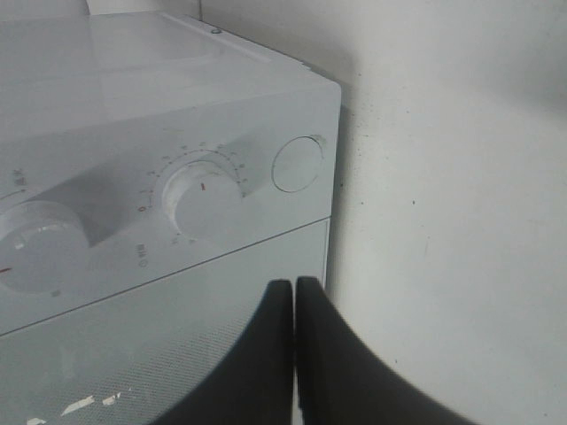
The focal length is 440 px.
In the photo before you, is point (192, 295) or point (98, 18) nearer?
point (192, 295)

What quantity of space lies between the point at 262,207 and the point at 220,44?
0.439 feet

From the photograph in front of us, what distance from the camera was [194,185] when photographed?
0.674ft

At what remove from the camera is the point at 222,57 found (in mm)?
286

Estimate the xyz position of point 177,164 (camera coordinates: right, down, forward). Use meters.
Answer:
(-0.051, -0.015, 0.214)

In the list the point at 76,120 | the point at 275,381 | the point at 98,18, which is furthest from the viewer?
the point at 98,18

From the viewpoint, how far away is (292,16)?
29.7 cm

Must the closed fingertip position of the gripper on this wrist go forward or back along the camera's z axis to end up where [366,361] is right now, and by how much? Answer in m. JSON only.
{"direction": "back", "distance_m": 0.042}

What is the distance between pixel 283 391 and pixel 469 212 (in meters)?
0.168

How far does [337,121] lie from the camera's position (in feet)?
0.831

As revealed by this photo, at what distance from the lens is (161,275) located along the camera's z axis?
23.8 cm

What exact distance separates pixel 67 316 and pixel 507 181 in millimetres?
213

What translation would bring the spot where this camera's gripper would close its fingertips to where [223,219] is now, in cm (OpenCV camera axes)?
(-3.1, -2.0, 10.3)

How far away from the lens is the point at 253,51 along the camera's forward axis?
0.299m

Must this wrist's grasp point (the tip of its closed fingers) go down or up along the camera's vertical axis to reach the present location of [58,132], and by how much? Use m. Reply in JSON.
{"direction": "up", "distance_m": 0.057}

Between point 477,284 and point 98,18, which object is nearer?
point 477,284

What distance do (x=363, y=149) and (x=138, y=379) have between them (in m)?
0.190

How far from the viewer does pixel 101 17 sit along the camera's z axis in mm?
389

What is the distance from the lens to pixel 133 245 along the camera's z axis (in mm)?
220

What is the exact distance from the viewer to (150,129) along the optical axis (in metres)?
0.199

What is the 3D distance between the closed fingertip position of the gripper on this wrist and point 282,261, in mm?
162

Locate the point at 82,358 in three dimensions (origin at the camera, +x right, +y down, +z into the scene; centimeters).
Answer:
(-10.5, 8.5, 23.4)

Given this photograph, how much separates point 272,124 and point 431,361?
0.533ft

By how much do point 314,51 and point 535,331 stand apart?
0.198 metres

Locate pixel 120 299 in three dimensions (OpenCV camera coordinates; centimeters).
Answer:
(-8.5, 5.4, 23.1)

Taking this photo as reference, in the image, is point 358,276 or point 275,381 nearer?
point 275,381

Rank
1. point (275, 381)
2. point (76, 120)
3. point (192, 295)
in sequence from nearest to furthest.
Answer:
1. point (275, 381)
2. point (76, 120)
3. point (192, 295)
